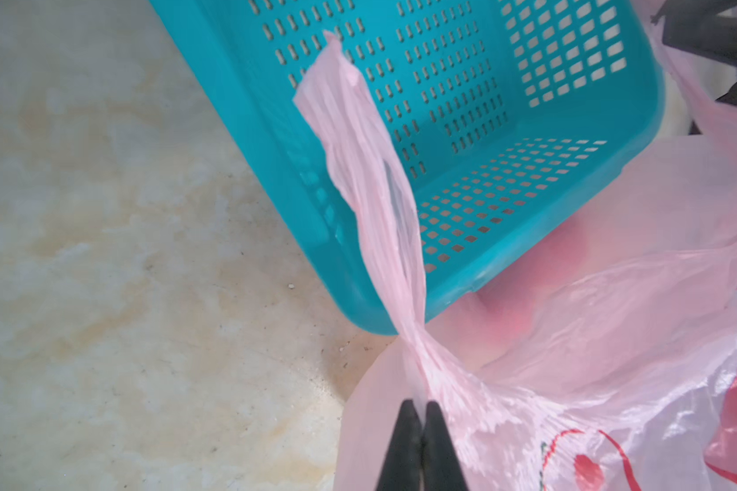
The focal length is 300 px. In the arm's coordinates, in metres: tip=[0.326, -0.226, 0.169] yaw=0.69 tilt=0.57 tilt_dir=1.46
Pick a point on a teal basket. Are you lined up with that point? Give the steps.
Teal basket: at (500, 53)
Going straight down, the gripper lands at: (329, 292)
Error right in the picture ≈ 0.148 m
Error up in the picture ≈ 0.184 m
Picture right, in the arm's axes = (cos(yaw), sin(yaw)) = (cos(0.69), sin(0.69)) = (0.771, 0.637)
Picture up, in the arm's axes = (-sin(yaw), cos(yaw)) = (-0.637, 0.771)
Move = error right * picture right + error up * picture up = 0.148 * (0.771, 0.637) + 0.184 * (-0.637, 0.771) = (-0.003, 0.236) m
Goal = tip + move = (0.326, -0.226) + (-0.003, 0.236) = (0.323, 0.010) m
Distance to move = sqrt((-0.003)^2 + 0.236^2) = 0.236 m
Lined up (within 0.02 m)? 0.236 >= 0.02, so no
